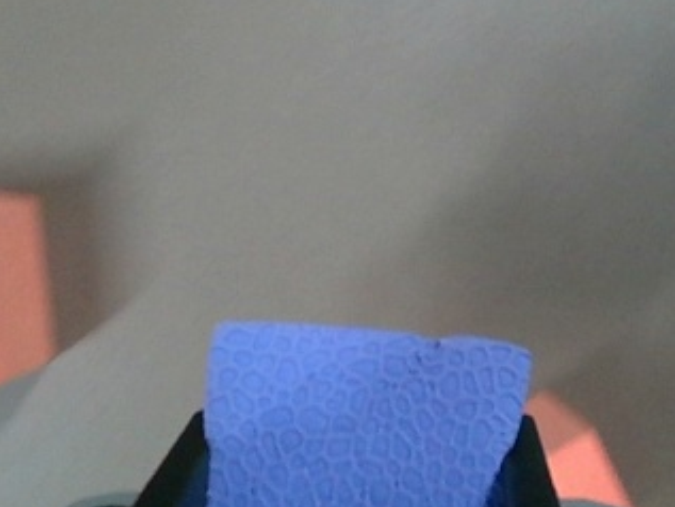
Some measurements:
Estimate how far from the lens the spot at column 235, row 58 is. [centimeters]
Approximately 31.5 cm.
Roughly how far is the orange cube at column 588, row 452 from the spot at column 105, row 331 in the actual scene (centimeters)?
17.7 cm or so.
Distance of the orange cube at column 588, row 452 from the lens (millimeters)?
It's roughly 260 mm from the lens.
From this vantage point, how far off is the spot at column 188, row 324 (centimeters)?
It's about 31.8 cm away.
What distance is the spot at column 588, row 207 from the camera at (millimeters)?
The camera is 319 mm from the spot at column 588, row 207.
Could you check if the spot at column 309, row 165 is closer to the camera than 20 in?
Yes
